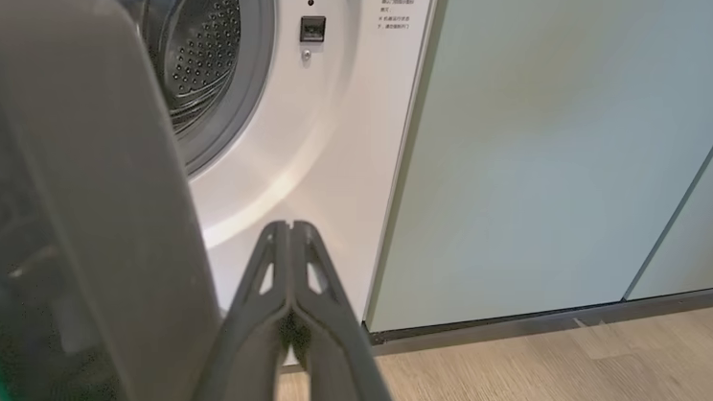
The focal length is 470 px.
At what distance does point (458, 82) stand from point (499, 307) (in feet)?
1.246

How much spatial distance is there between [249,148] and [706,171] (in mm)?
582

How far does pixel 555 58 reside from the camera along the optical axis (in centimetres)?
46.2

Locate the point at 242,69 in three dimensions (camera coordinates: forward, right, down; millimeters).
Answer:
(393, -97, -112)

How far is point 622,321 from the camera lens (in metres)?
0.872

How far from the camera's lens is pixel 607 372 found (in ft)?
2.549

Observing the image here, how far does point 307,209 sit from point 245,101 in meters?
0.133

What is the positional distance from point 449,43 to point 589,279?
468mm

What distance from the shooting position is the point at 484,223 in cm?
57.9

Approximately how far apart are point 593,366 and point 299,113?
0.635 m

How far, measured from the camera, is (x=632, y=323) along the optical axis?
2.865 ft

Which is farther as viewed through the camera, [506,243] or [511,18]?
[506,243]

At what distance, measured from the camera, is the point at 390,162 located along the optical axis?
1.574ft

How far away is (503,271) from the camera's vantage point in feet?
2.133

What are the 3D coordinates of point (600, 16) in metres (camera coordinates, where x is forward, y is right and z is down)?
(0.448, 0.224, -0.169)

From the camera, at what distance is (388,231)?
546 millimetres

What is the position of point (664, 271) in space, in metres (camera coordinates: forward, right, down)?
(0.768, 0.460, 0.105)

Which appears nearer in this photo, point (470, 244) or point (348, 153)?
point (348, 153)

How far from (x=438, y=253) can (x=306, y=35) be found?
1.043ft

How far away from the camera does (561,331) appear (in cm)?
83.5
